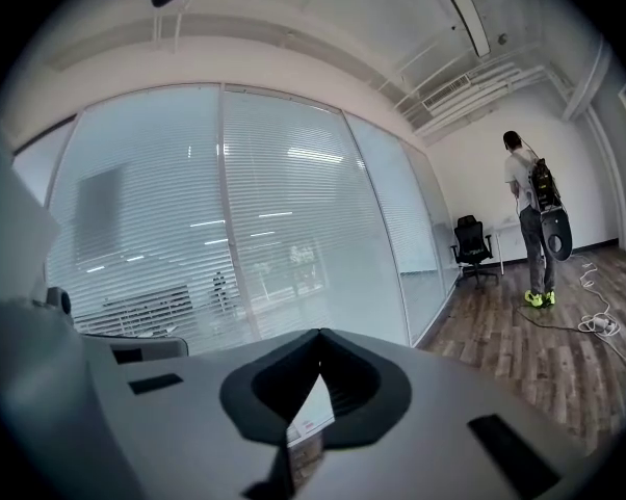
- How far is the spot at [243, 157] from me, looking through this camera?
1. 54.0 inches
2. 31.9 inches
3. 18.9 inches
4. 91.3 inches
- 2
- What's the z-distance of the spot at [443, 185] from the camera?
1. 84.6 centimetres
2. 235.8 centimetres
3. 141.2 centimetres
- 2
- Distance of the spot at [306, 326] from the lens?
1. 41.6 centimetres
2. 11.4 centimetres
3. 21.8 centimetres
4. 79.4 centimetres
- 4
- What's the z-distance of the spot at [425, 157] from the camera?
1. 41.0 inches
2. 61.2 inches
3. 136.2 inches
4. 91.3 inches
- 4
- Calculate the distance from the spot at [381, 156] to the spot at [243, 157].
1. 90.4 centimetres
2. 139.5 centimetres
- 2
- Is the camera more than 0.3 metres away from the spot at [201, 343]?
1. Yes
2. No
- 1
